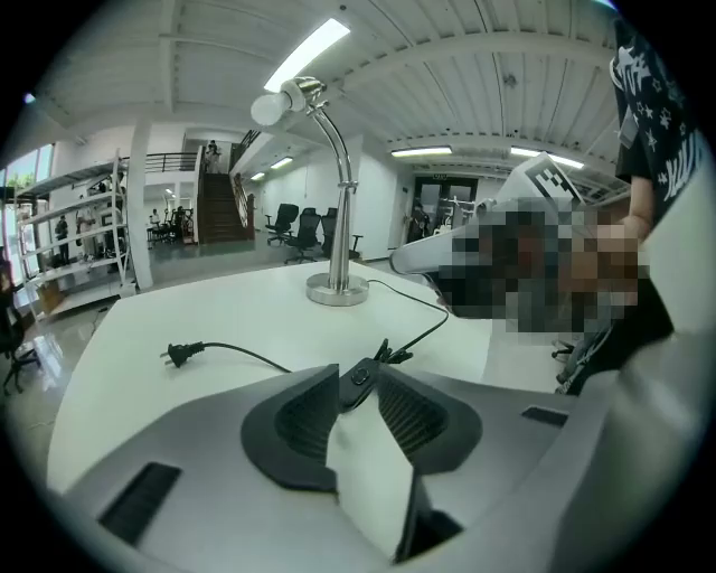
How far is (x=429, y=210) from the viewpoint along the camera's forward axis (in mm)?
4665

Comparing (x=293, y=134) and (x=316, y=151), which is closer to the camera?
(x=293, y=134)

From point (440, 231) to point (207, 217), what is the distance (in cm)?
573.0

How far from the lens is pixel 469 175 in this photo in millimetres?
3674

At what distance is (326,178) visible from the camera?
3493mm

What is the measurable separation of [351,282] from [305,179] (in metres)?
4.626

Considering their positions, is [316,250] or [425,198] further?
[425,198]

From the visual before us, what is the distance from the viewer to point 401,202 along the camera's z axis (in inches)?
174.34

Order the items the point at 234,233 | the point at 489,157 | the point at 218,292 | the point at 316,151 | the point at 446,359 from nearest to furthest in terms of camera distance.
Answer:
1. the point at 446,359
2. the point at 218,292
3. the point at 489,157
4. the point at 316,151
5. the point at 234,233

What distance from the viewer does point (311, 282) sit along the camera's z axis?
39.2cm

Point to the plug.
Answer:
(180,357)

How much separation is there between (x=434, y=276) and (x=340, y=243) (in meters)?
0.258

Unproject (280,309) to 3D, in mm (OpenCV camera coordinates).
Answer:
(-158, 47, 314)

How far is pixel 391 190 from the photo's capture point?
394.2cm

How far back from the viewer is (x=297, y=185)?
410.7cm

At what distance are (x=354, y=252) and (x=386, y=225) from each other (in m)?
1.943

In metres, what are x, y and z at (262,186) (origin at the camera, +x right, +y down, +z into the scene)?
(-3.590, -3.636, 5.173)

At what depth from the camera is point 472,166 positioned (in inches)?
130.23
